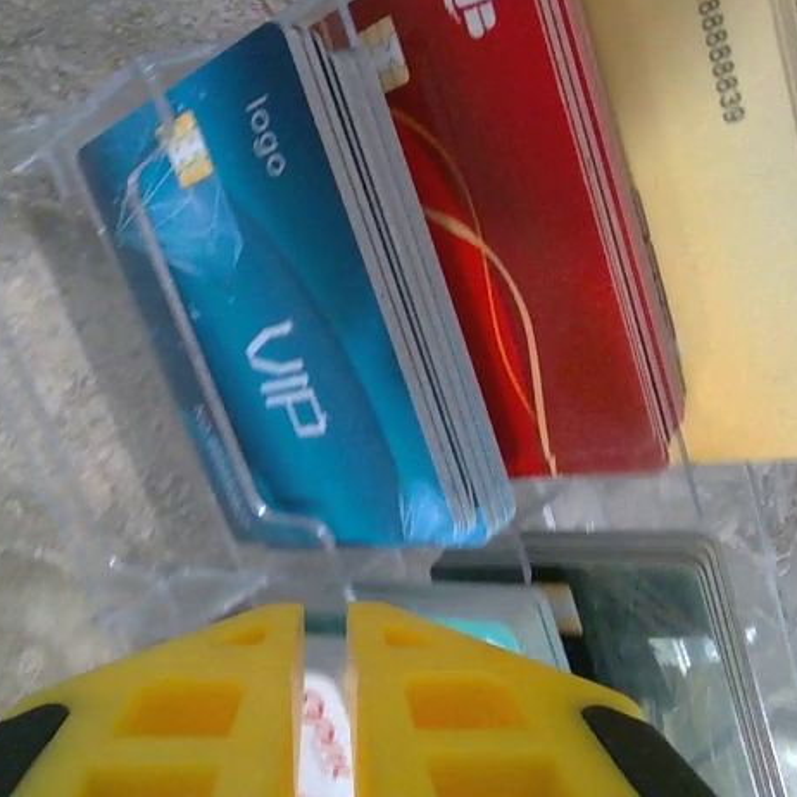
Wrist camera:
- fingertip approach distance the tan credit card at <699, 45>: 0.046 m
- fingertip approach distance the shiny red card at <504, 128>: 0.041 m
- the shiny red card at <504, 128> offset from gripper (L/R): 0.027 m right
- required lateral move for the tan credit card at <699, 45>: right
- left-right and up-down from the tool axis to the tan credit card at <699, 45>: 0.057 m right and 0.074 m up
